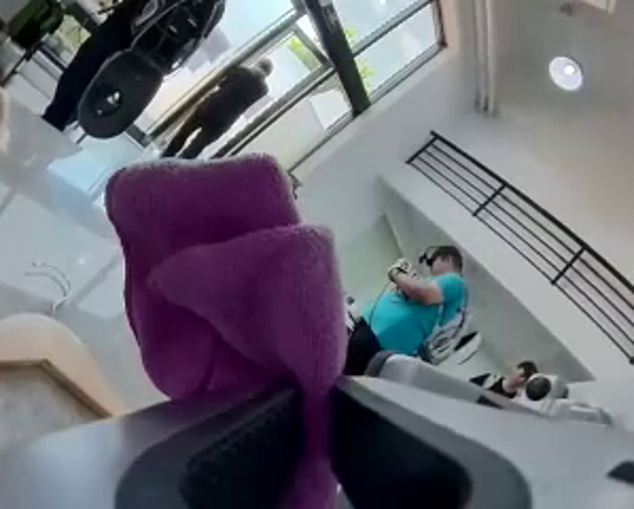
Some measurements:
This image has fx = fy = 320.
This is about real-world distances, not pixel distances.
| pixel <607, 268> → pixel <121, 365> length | 5.51 m |
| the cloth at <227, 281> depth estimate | 0.09 m |
